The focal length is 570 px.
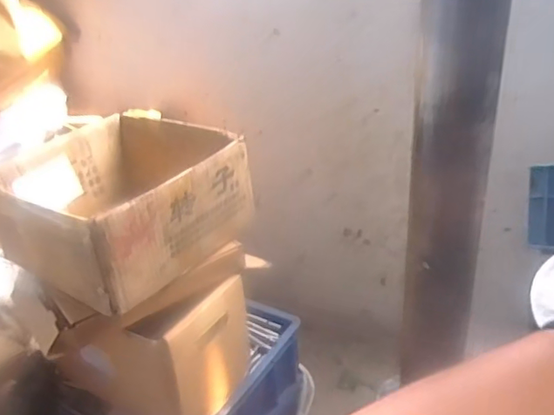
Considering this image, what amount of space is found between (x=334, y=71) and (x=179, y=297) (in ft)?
1.989

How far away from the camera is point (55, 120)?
54.44 inches

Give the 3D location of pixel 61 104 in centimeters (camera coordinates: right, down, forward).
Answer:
(-53.4, -25.3, 138.6)

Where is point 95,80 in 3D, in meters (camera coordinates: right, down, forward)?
(-0.448, -0.309, 1.390)

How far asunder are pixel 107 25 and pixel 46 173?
638 mm

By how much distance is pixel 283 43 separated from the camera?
118.1 centimetres

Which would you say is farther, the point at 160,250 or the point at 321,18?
the point at 321,18

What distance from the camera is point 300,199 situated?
1294 mm

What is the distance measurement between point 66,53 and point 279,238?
68.1 centimetres

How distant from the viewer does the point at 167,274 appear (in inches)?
28.44

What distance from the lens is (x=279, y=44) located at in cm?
118.5

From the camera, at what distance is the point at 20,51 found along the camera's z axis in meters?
1.257

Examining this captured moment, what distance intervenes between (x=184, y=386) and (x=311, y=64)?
70.6cm

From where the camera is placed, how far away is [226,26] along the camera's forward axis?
1.220 meters

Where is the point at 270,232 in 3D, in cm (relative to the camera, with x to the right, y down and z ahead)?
(-1.8, 6.1, 135.5)

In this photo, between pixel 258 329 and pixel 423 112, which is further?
pixel 258 329

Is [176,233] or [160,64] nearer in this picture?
[176,233]

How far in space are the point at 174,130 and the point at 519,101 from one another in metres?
0.567

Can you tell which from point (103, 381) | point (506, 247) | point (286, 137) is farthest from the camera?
point (286, 137)

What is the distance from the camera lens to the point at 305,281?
135.6 cm

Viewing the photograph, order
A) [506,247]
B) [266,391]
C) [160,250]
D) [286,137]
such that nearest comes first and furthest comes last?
[160,250], [266,391], [506,247], [286,137]

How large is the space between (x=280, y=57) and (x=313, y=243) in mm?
421

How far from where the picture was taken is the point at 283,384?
985 mm
